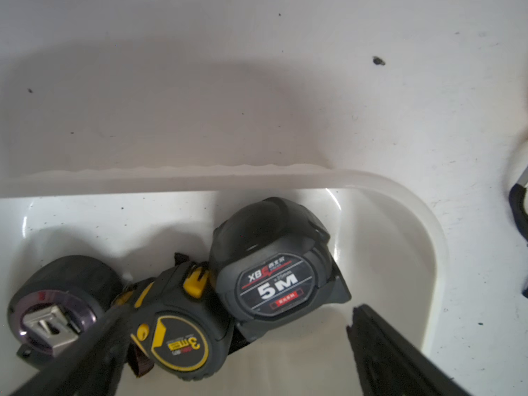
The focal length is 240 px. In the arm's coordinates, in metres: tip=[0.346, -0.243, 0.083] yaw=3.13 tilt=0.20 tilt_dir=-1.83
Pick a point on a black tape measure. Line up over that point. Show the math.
Black tape measure: pixel (276, 276)
Spot straight below the gripper: (239, 272)
Gap right in the picture ≈ 0.019 m
Gap up in the picture ≈ -0.003 m
Picture right, in the arm's axes = (cos(yaw), sin(yaw)) = (cos(3.13), sin(3.13)) = (-1.000, 0.012)
Picture up, in the arm's axes = (-sin(yaw), cos(yaw)) = (-0.012, -1.000)
Move = gap right × picture right + gap up × picture up = 0.019 × (-1.000, 0.012) + (-0.003) × (-0.012, -1.000) = (-0.019, 0.003) m
Target = tip + move = (0.346, -0.243) + (-0.019, 0.003) = (0.327, -0.240) m
Distance to move = √((-0.019)² + 0.003²) = 0.019 m
Lined up to begin with (within 0.02 m)? 0.019 < 0.02, so yes
